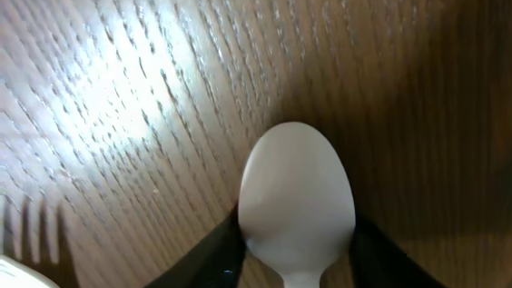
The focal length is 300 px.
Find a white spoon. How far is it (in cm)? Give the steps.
Pixel: (295, 203)
Endpoints: (239, 206), (353, 206)
Size in the image = 353 − 239 = 114 px
True size ≈ 3.2 cm
Distance from the camera = focal length × true size / size in the image = 300 × 3.2 / 114 = 8.4 cm
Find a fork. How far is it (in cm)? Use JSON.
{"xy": [59, 272], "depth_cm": 10.6}
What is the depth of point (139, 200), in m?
0.092
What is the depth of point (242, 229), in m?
0.086
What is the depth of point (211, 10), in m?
0.068
